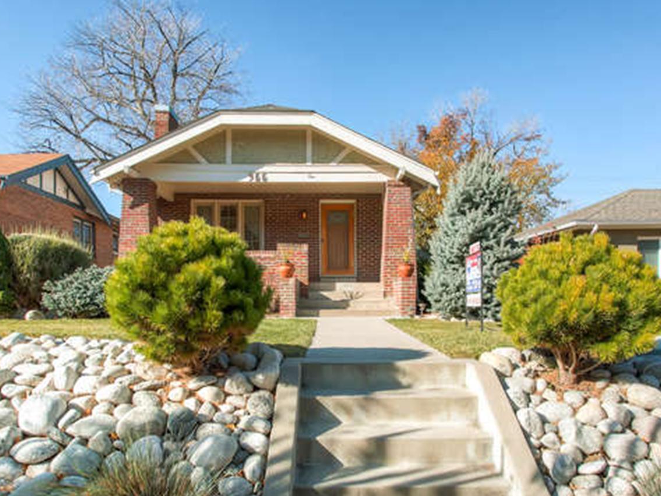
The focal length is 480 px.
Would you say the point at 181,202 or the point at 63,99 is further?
the point at 63,99

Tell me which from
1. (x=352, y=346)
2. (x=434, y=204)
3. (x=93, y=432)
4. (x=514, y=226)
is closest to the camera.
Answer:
(x=93, y=432)

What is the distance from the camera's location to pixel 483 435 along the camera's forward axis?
3.50 meters

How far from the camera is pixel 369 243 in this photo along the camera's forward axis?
1283 centimetres

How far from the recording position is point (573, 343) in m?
3.89

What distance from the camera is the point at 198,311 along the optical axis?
136 inches

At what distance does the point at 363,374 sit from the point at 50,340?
322 centimetres

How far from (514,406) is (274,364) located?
1.93 metres

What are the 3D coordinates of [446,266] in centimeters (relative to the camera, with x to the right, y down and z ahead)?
(234, 38, 979)

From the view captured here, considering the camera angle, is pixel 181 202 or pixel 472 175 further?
pixel 181 202

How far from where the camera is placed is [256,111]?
1104 centimetres

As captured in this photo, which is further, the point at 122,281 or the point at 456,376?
the point at 456,376

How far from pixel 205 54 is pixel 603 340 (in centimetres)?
2397

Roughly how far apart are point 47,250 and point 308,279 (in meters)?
5.89

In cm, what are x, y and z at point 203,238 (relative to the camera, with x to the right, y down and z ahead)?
(-100, -8, 376)

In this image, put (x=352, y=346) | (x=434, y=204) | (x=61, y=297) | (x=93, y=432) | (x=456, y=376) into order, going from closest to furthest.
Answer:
1. (x=93, y=432)
2. (x=456, y=376)
3. (x=352, y=346)
4. (x=61, y=297)
5. (x=434, y=204)

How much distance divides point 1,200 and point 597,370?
54.8 feet

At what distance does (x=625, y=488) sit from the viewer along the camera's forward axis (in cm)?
307

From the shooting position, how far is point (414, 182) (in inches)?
451

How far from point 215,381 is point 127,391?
26.2 inches

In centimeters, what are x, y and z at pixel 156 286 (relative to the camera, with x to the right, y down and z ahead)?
(-130, 29, 353)

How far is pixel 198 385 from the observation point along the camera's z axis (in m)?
3.67

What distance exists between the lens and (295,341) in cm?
558
